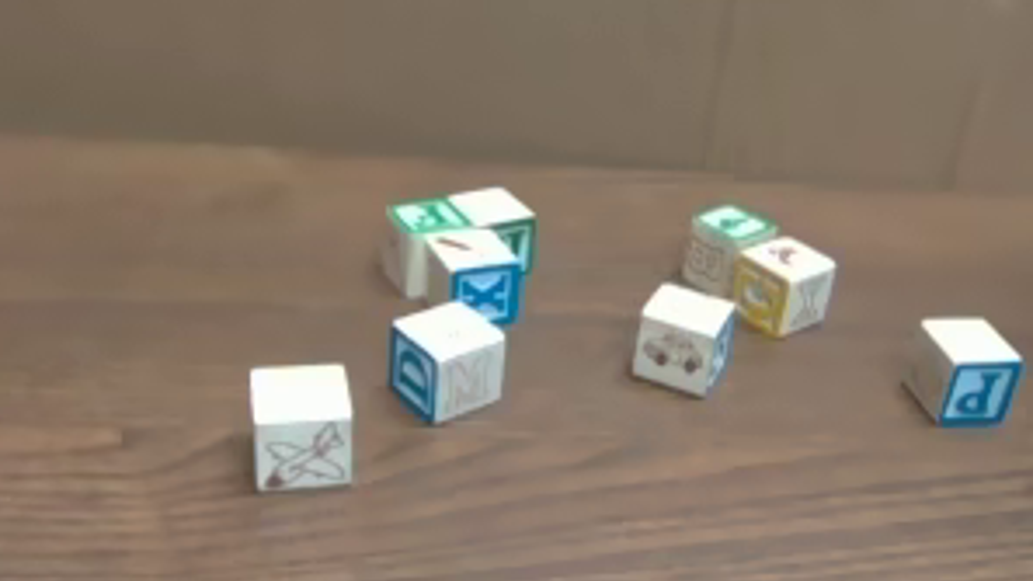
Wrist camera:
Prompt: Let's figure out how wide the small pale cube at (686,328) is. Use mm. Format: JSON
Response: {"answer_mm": 35}

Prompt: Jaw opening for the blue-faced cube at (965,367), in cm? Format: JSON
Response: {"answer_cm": 4.2}

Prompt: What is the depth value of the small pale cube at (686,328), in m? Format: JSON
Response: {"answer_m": 0.433}

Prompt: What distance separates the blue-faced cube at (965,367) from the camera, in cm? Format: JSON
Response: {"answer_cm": 43.2}

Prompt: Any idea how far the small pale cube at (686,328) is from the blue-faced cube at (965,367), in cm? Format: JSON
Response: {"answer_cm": 10.8}

